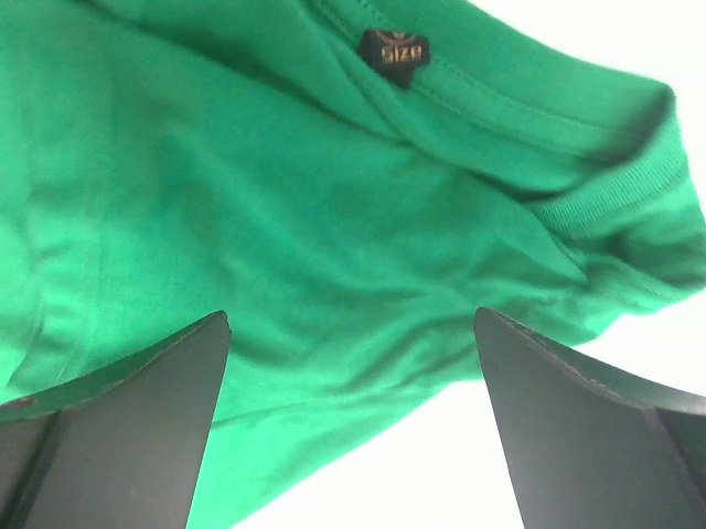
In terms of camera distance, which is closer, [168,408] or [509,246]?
[168,408]

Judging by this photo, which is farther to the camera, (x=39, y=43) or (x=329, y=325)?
(x=329, y=325)

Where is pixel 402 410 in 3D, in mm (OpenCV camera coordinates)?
(25, 75, 229)

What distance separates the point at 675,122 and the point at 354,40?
0.11 meters

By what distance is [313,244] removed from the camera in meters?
0.17

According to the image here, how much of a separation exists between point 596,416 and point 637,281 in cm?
11.1

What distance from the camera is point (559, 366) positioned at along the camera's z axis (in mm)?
93

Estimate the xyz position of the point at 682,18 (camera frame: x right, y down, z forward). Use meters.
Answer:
(0.099, -0.076, 0.129)

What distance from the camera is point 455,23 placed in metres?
0.13

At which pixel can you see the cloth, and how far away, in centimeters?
[276,200], 16.0 centimeters

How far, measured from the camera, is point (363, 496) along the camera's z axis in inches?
11.65

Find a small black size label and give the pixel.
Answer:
[395,52]

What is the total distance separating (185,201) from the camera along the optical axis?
16.0cm

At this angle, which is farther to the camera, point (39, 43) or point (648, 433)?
point (39, 43)

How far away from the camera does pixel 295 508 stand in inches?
12.10

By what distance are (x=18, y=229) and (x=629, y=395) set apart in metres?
0.20

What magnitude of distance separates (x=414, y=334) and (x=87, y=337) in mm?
146

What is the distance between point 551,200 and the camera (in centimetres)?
16.0

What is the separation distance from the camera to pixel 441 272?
0.581 ft
